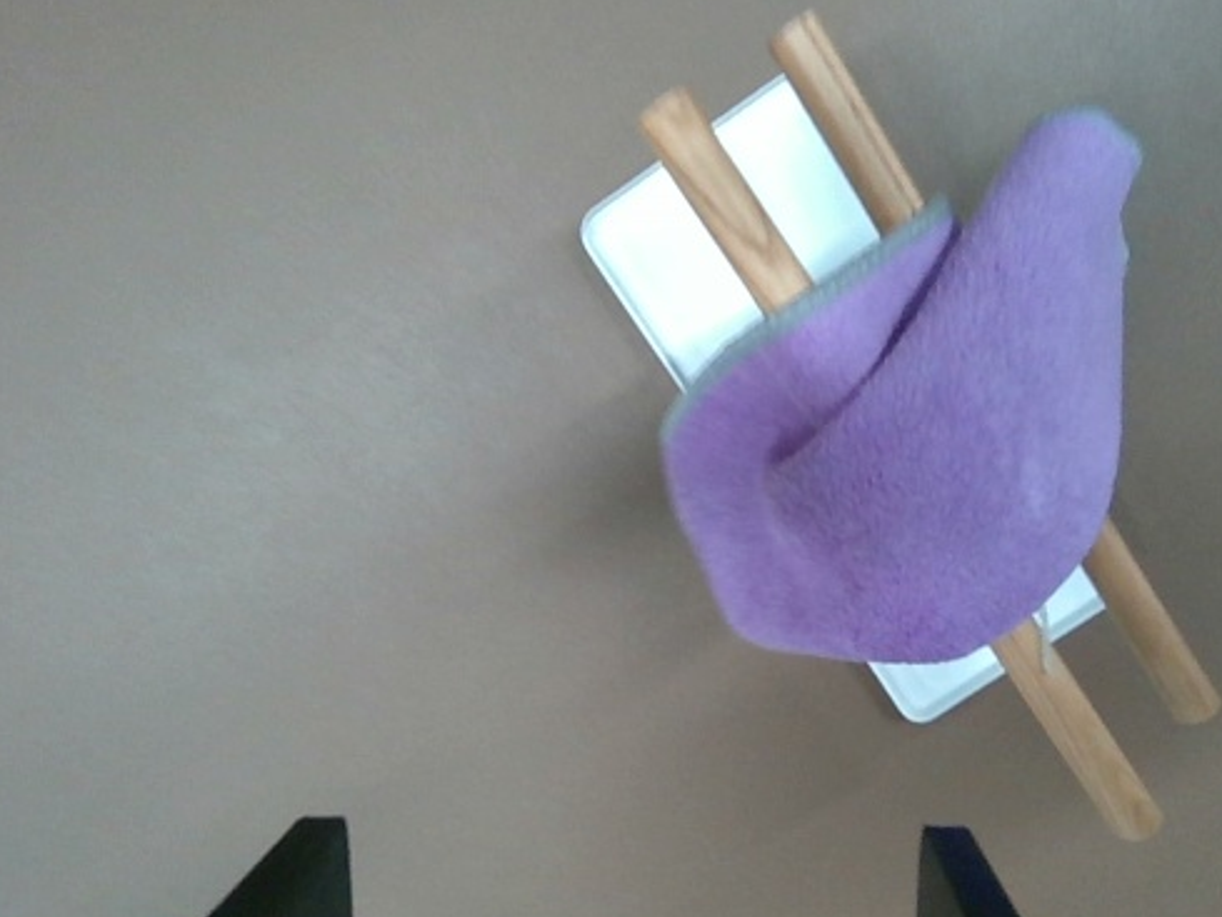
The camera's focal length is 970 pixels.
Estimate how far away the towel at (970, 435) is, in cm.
24.4
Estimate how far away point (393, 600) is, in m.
0.38
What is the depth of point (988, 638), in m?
0.25
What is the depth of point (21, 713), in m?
0.38
